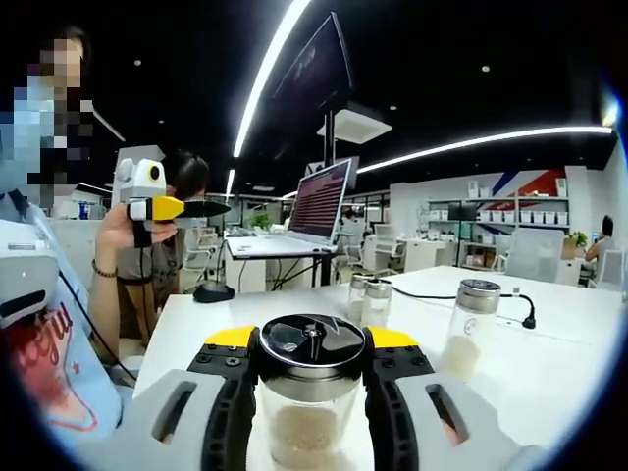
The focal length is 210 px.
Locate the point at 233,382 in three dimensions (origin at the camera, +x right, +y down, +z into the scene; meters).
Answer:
(-0.027, 0.050, 0.053)

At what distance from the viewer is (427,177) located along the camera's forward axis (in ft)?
15.661

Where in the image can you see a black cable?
(530, 321)

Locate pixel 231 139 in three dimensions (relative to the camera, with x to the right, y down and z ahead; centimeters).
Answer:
(-162.0, -190.9, 361.3)

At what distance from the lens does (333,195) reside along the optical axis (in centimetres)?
56.6

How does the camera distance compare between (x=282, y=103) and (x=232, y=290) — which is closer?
(x=232, y=290)

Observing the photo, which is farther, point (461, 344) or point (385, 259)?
point (385, 259)

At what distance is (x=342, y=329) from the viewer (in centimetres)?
10.2

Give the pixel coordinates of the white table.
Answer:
[569, 363]

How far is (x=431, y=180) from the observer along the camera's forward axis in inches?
184.87

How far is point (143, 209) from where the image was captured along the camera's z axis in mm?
210

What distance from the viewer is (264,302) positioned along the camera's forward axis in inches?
17.26

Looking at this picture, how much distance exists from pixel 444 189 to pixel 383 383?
18.508 ft

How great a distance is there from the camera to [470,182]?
388.7 centimetres

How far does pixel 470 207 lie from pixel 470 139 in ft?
3.960

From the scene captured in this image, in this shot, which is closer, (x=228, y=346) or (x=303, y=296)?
(x=228, y=346)

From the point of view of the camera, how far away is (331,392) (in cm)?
7.4

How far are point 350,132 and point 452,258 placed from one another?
304.8 cm

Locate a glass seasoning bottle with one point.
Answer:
(309, 417)

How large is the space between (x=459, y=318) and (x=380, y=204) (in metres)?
5.636
